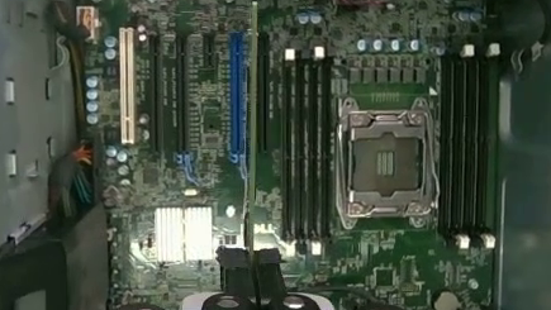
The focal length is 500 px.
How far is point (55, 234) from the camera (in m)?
0.278
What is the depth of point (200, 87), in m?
0.383
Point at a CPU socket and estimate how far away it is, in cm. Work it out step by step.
Pixel: (384, 160)
Edge pixels: (382, 110), (387, 216)
Apparent size = sqrt((387 - 382)^2 + (216 - 110)^2) = 106 px
Physical size: about 8.3 cm
Depth = focal length * physical size / apparent size = 500 * 8.3 / 106 = 39.2 cm
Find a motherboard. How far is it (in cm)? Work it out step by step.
Pixel: (265, 111)
Edge pixels: (96, 134), (451, 139)
Apparent size = sqrt((451 - 96)^2 + (139 - 134)^2) = 355 px
Physical size: about 27.5 cm
Depth = focal length * physical size / apparent size = 500 * 27.5 / 355 = 38.7 cm
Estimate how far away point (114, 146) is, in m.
0.381
